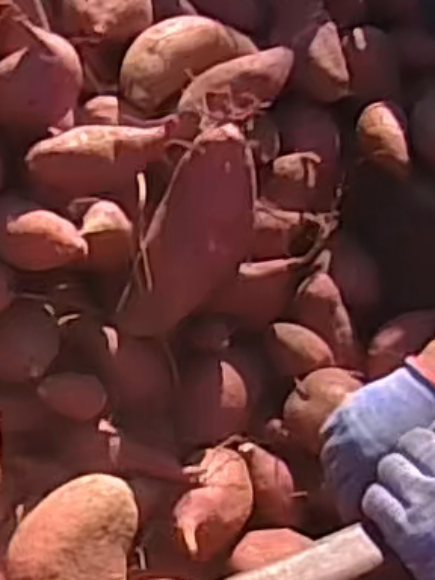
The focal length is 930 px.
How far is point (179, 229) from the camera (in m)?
0.771
